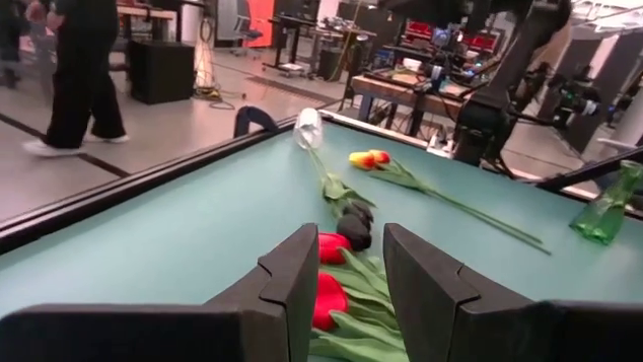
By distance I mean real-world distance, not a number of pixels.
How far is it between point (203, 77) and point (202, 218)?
4.240 meters

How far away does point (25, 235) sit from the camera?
29.4 centimetres

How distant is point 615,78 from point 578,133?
2.473ft

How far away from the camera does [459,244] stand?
0.429m

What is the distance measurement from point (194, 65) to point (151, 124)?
100.6 centimetres

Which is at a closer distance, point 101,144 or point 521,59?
point 521,59

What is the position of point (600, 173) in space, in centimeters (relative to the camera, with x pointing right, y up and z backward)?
(49.4, 1.2, -56.9)

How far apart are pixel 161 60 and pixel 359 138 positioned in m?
3.166

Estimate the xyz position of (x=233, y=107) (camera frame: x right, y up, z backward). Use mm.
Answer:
(-984, 817, -3692)

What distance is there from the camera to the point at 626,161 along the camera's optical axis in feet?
1.646

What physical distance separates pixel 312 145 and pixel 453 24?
0.990ft

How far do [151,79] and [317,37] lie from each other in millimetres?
3039

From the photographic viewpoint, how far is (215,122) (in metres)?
3.203

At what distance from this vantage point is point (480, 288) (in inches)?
2.52

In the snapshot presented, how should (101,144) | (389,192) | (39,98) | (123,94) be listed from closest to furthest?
1. (389,192)
2. (101,144)
3. (39,98)
4. (123,94)

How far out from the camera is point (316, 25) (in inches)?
206.55

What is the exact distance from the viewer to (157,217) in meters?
0.362

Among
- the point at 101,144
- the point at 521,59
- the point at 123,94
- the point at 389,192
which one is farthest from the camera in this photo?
the point at 123,94

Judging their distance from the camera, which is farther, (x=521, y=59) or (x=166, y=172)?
(x=521, y=59)

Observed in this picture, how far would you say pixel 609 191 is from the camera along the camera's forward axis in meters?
0.507

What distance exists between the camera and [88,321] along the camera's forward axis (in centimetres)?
3.4

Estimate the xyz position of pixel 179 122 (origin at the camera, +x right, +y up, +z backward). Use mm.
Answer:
(-1306, 538, -3012)

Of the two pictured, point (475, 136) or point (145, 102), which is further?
point (145, 102)
